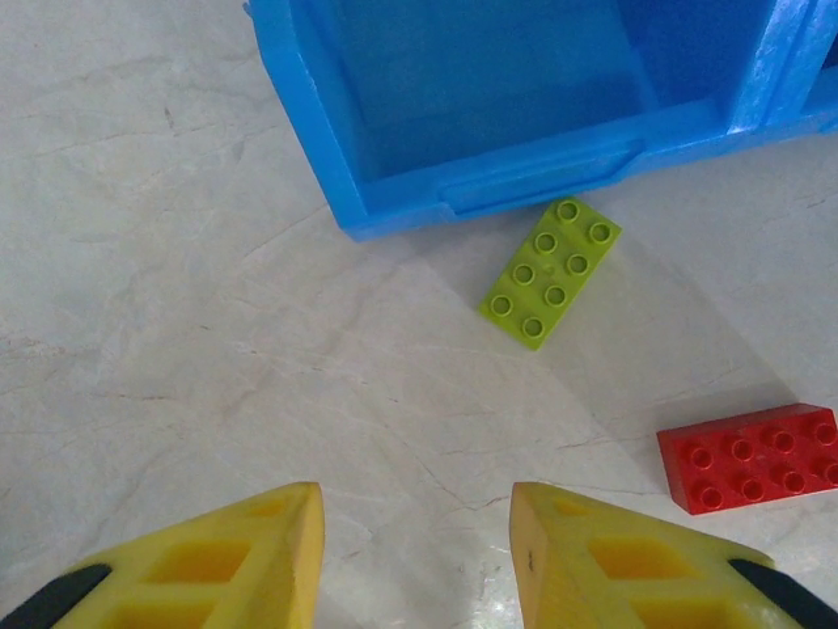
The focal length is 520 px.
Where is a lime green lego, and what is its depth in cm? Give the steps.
Pixel: (571, 239)
Endpoints: (507, 330), (592, 208)
Apparent span = sqrt((592 - 507)^2 + (330 - 208)^2) = 149 px
Real span: about 6.3 cm
Depth = focal length * real span / apparent span = 520 * 6.3 / 149 = 22.0 cm
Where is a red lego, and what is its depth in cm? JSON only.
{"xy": [769, 455], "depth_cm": 20.5}
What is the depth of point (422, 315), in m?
0.24
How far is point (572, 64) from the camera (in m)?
0.23
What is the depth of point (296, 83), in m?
0.14
